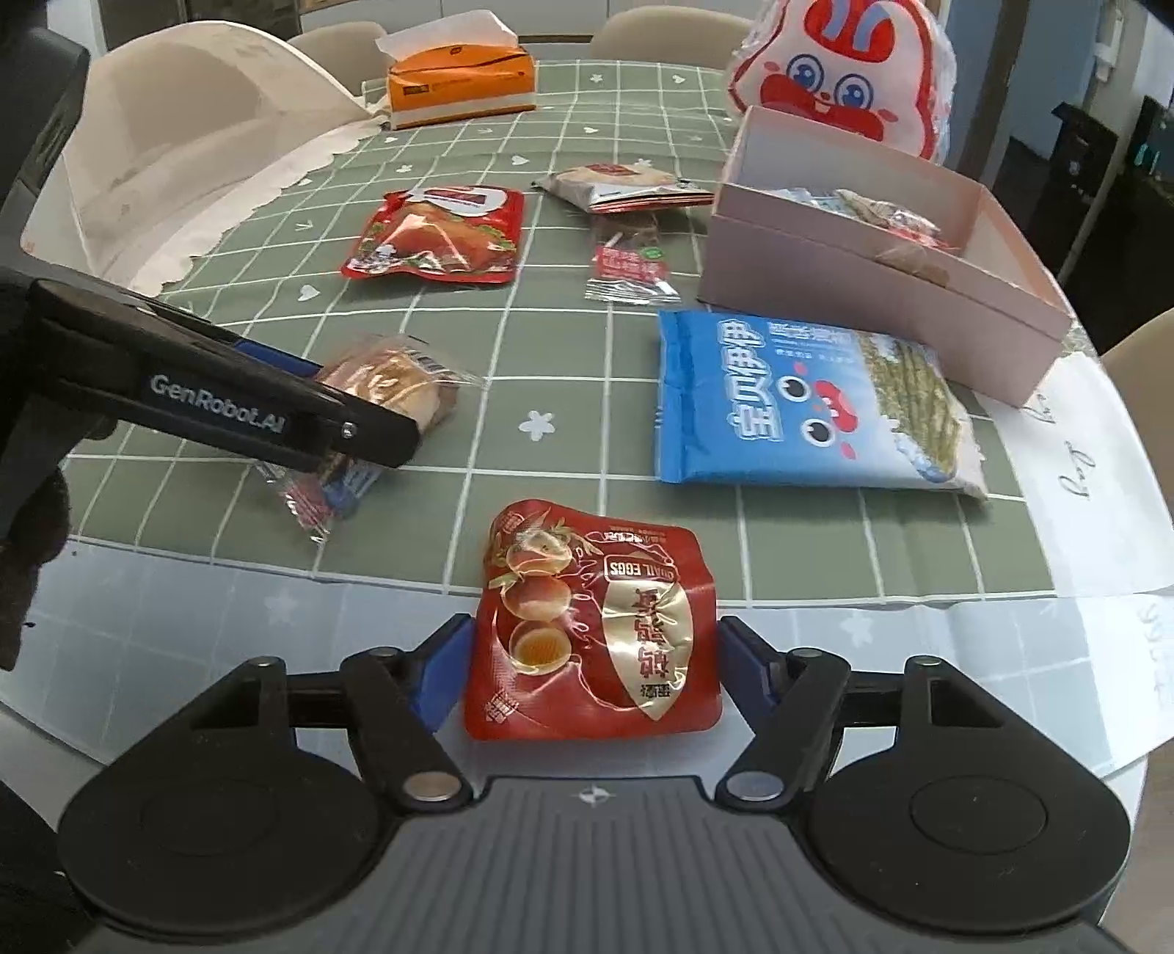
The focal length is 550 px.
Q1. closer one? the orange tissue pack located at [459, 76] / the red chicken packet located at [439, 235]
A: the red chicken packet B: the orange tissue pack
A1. A

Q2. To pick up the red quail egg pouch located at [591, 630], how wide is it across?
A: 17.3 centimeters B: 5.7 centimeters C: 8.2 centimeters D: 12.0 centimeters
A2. B

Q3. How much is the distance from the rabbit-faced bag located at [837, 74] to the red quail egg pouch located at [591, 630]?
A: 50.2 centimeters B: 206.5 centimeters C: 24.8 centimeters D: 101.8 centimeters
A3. A

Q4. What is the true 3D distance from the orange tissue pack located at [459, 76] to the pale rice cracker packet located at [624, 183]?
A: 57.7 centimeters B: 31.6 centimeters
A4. B

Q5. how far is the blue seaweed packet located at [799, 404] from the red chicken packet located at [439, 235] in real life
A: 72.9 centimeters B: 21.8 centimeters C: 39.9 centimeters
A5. B

